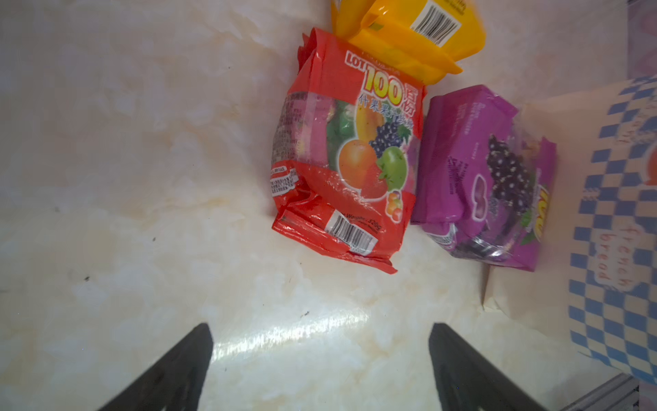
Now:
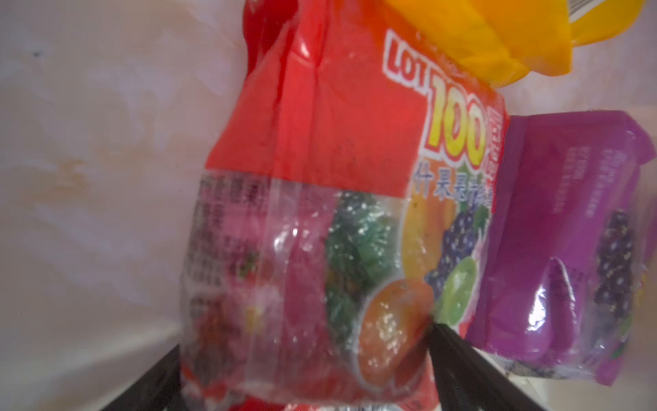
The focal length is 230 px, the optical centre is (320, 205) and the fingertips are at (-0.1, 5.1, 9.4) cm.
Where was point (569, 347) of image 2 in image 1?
[471, 214]
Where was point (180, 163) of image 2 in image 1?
[269, 109]
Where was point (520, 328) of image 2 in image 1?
[439, 196]
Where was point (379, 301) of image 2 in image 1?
[348, 145]
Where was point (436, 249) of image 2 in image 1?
[373, 132]
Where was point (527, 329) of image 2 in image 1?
[443, 196]
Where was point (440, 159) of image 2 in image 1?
[372, 95]
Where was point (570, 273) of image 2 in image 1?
[459, 163]
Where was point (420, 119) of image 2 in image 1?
[361, 79]
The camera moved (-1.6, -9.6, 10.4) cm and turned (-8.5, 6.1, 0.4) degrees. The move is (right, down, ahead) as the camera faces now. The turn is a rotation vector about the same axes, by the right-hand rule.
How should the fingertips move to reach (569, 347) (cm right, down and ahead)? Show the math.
Same point in image 1: (471, 214)
Lens distortion: small
With the camera's turn undone = (471, 214) rotated by (8.5, -6.1, -0.4) degrees = (439, 179)
Disparity in y = 179 - 347 = -168 px
Pixels from centre = 179 - 205 = -26 px
Depth = (focal length * move down - pixels from centre * move ahead) / disparity = (230 * (-9.6) - (-26) * 10.4) / (-168) = (-2208 - (-270.4)) / (-168) = -1937.6 / (-168) = 11.5 cm
Right of the camera ~ 12.5 cm
Down from the camera ~ 6.7 cm
From the fingertips = (right, down, depth) - fingertips = (12.5, 6.7, 11.5) - (-0.1, 5.1, 9.4) = (12.6, 1.6, 2.1) cm
Is that point where the fingertips would close? no
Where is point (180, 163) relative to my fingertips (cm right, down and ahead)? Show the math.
Same point in image 1: (269, 109)
Lens distortion: small, but non-square pixels can throw off triangulation
Estimated depth ~ 8.6 cm
Right of the camera ~ -5.2 cm
Down from the camera ~ -1.4 cm
From the fingertips = (right, down, depth) - fingertips = (-5.2, -1.4, 8.6) - (-0.1, 5.1, 9.4) = (-5.1, -6.5, -0.8) cm
Is that point where the fingertips would close? no
